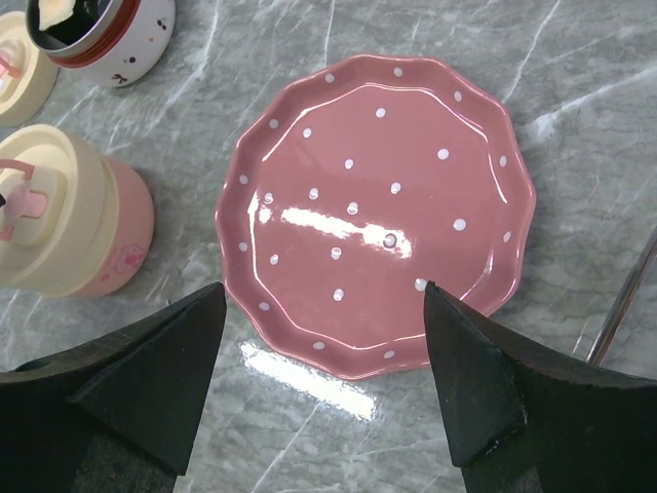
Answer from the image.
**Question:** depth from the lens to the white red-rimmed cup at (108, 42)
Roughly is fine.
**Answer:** About 0.31 m.

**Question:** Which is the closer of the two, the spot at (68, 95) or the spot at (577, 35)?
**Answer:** The spot at (577, 35).

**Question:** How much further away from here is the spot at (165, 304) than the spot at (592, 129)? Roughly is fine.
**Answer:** About 0.09 m.

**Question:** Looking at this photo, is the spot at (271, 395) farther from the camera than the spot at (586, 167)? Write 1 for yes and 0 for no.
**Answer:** 1

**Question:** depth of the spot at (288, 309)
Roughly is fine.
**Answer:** About 0.26 m.

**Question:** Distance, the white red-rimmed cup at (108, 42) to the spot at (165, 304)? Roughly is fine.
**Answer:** About 0.21 m.

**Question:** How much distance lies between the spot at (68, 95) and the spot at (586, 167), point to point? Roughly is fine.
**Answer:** About 0.45 m.

